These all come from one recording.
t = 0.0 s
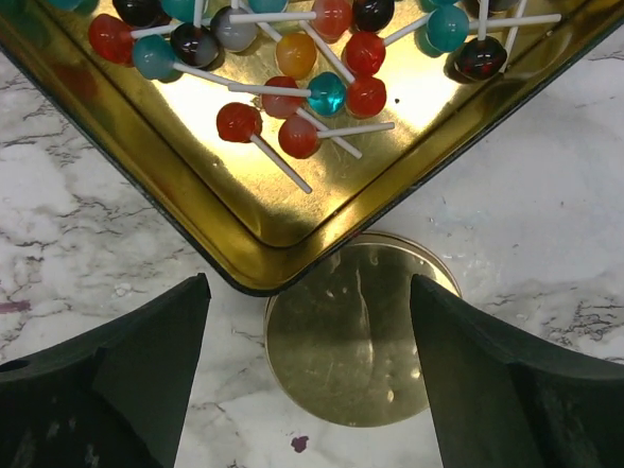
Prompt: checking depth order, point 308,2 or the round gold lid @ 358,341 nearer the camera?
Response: Point 308,2.

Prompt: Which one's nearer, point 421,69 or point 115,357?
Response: Point 115,357.

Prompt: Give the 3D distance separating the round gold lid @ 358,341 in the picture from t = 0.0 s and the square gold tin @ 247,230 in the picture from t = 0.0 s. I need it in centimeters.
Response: 6.2 centimetres.

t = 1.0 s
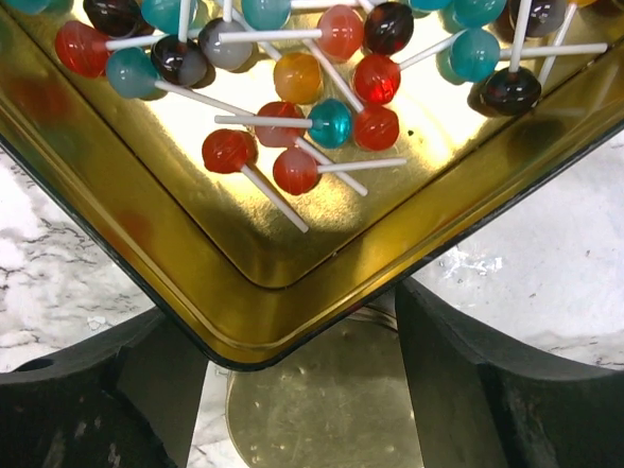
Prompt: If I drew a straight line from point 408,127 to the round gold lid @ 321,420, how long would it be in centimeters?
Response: 10.8 centimetres.

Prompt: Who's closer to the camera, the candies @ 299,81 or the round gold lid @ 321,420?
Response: The candies.

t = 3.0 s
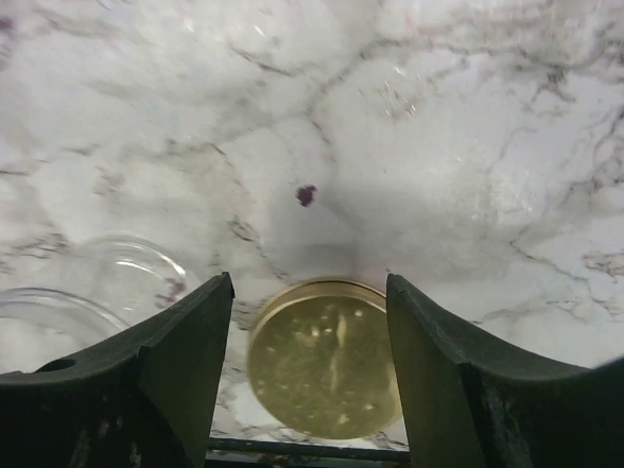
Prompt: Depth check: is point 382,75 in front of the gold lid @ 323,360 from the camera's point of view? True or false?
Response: True.

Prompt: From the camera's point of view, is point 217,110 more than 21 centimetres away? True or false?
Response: False.

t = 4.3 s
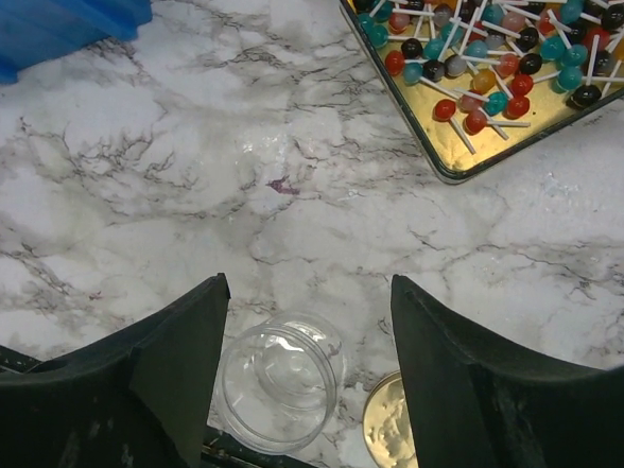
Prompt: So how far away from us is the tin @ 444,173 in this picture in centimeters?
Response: 24.8 centimetres.

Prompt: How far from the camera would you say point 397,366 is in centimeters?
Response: 30.6 centimetres.

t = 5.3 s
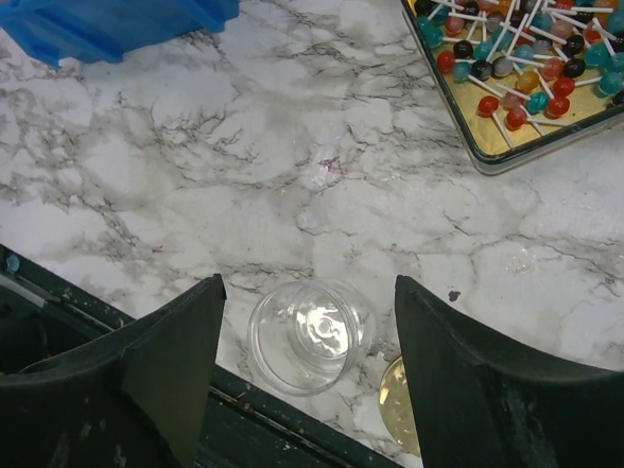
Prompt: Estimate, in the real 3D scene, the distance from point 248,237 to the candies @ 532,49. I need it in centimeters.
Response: 27.4 centimetres.

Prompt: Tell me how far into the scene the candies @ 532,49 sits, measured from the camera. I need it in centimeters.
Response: 29.1 centimetres.

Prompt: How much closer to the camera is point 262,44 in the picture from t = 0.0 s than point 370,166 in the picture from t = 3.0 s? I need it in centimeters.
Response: 2.4 centimetres.

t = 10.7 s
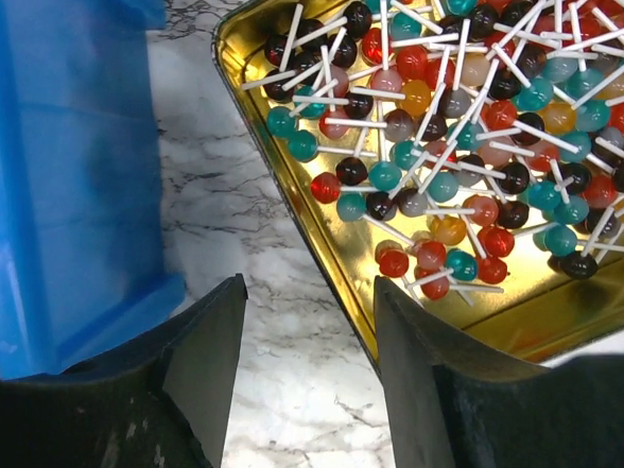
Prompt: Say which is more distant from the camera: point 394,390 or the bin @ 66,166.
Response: The bin @ 66,166.

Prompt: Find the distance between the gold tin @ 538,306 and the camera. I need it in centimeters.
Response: 19.7 centimetres.

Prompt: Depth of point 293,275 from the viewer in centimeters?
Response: 21.9 centimetres.

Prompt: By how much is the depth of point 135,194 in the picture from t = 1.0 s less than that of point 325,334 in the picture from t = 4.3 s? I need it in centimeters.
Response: 20.2 centimetres.

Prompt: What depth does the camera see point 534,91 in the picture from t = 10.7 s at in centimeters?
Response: 17.6 centimetres.

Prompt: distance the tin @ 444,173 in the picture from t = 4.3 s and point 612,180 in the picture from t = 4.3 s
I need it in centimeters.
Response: 12.0 centimetres.

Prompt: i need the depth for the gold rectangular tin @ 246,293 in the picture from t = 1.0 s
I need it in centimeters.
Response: 13.9 centimetres.

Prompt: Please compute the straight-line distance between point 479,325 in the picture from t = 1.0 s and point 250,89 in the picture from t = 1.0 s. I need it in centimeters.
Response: 9.2 centimetres.

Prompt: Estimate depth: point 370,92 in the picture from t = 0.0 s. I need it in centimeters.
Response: 13.9 centimetres.

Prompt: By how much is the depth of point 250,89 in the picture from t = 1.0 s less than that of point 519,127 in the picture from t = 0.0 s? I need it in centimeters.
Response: 2.9 centimetres.

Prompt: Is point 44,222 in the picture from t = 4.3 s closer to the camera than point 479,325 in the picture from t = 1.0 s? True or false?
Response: False.

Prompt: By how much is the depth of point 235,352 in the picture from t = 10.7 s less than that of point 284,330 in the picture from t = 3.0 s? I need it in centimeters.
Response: 6.0 centimetres.

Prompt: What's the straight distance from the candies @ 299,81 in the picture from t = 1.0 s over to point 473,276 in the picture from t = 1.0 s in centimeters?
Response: 9.1 centimetres.

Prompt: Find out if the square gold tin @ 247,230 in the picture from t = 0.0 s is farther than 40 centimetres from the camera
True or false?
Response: False.

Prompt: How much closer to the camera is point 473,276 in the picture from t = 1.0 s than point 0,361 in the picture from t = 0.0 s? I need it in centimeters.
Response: 3.7 centimetres.

